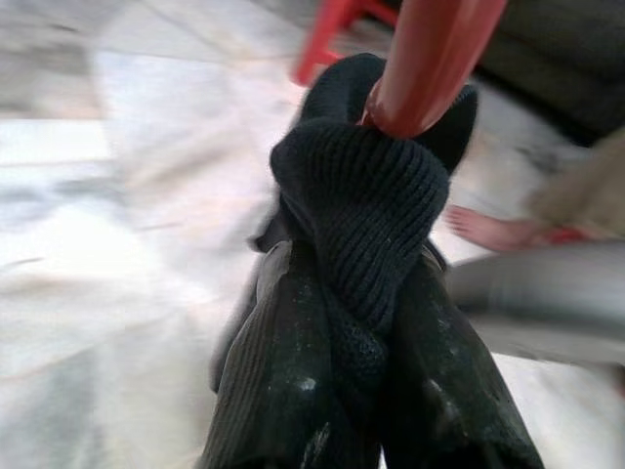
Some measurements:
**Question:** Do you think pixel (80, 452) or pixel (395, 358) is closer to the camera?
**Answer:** pixel (395, 358)

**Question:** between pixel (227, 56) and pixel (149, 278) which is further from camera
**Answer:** pixel (227, 56)

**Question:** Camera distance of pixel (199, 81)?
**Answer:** 97cm

